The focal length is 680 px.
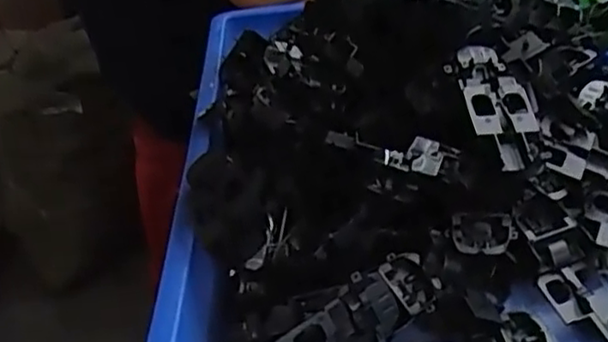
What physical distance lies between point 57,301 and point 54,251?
0.421ft

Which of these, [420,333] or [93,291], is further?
[93,291]

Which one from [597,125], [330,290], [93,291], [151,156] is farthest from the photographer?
[93,291]

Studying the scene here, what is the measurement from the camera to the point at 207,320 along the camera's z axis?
0.440 m

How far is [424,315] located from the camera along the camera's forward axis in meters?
0.428

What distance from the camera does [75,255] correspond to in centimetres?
160.5

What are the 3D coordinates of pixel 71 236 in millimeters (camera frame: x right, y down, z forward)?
(-513, 144, 1585)

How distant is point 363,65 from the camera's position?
494mm

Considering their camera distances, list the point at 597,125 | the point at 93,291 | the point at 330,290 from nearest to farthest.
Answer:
the point at 330,290 < the point at 597,125 < the point at 93,291

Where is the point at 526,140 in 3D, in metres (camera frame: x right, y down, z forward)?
(0.143, -0.020, 0.430)

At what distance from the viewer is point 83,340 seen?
1.667 metres

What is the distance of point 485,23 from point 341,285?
0.761ft

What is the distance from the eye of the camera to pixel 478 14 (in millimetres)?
493

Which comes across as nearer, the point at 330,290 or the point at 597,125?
the point at 330,290

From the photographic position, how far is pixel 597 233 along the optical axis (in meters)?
0.432

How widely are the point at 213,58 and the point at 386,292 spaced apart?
393mm

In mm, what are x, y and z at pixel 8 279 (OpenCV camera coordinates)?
(-668, 245, 1638)

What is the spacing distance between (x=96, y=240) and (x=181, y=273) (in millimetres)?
1245

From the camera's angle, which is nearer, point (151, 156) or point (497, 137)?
point (497, 137)

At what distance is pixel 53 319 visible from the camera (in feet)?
5.448

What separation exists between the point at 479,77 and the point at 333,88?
0.103 m

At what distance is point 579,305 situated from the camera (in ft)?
1.363

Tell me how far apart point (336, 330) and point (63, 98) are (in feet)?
4.116
